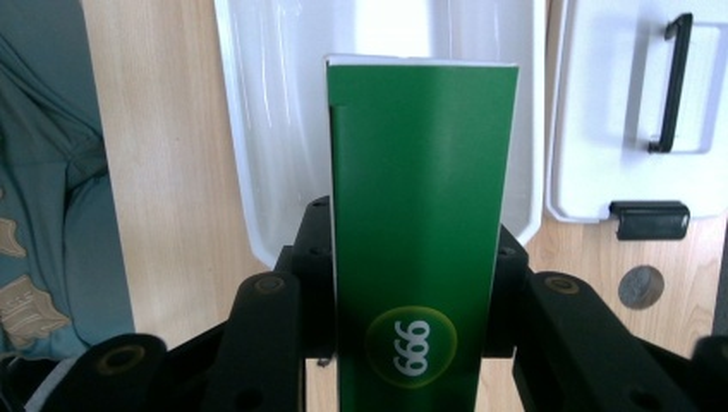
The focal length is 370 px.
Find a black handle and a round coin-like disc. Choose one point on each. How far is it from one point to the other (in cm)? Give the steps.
Black handle: at (675, 84), depth ≈ 30.4 cm
Round coin-like disc: at (641, 285), depth ≈ 38.1 cm
Difference in the image plane ≈ 18.4 cm
Depth difference = 38.1 - 30.4 = 7.7 cm
Distance = sqrt(difference in the image plane^2 + depth difference^2) = sqrt(18.4^2 + 7.7^2) = 19.9 cm
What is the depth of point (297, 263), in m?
0.08
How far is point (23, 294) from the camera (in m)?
0.41
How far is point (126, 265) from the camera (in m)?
0.35
